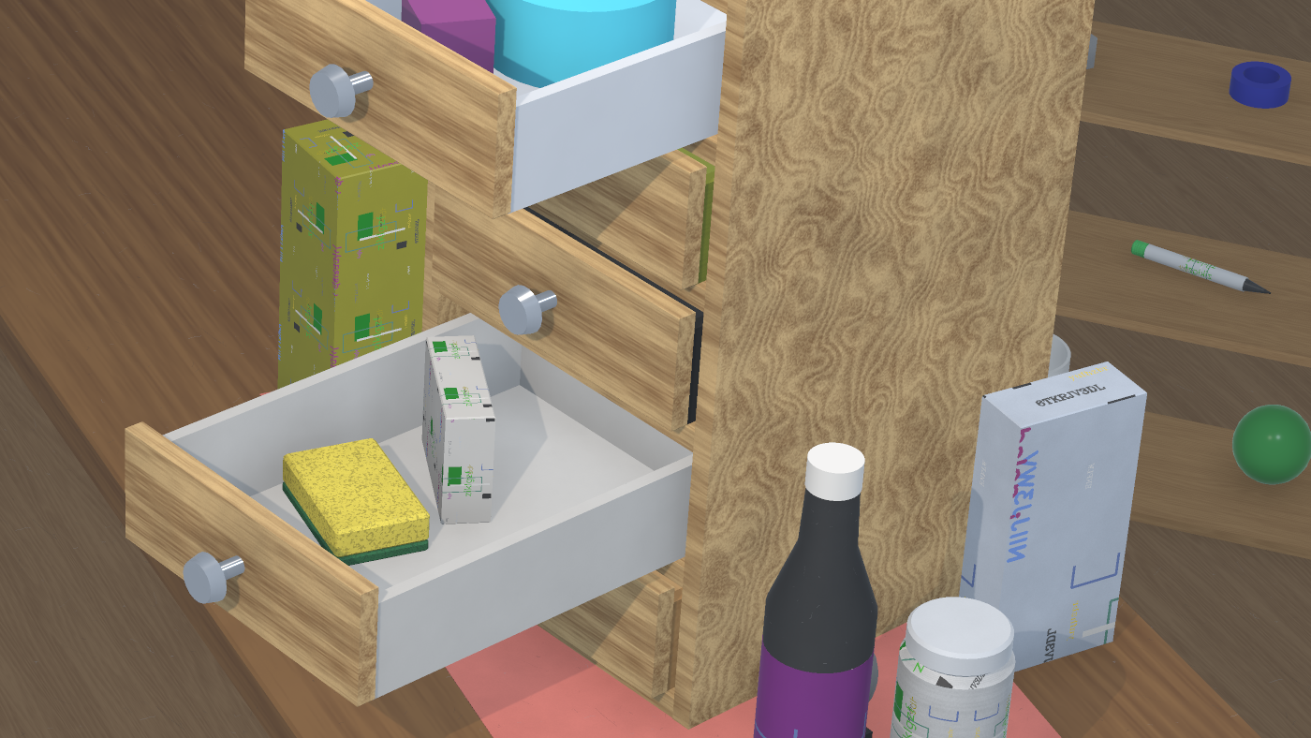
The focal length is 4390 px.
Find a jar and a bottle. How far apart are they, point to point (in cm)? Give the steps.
Jar: pixel (954, 671), depth ≈ 232.9 cm
Bottle: pixel (820, 613), depth ≈ 230.9 cm
Difference across the image ≈ 7.9 cm
Depth difference = 232.9 − 230.9 = 2.0 cm
Straight-line distance = √(difference across the image² + depth difference²) = √(7.9² + 2.0²) = 8.1 cm
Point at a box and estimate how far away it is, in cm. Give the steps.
Pixel: (1053, 508)
Opposite edges: (1030, 666), (1067, 371)
Span in pixels = √((1067 − 1030)² + (666 − 371)²) = 297 px
True span ≈ 17.9 cm
Distance from the camera = focal length × true span ÷ span in pixels = 4390 × 17.9 ÷ 297 = 264.6 cm
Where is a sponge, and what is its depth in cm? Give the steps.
Pixel: (356, 502)
Opposite edges: (299, 513), (412, 491)
Span in pixels = √((412 − 299)² + (513 − 491)²) = 115 px
True span ≈ 6.4 cm
Distance from the camera = focal length × true span ÷ span in pixels = 4390 × 6.4 ÷ 115 = 244.3 cm
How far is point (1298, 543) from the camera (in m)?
3.92
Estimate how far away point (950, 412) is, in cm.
251.3
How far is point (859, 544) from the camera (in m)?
2.51
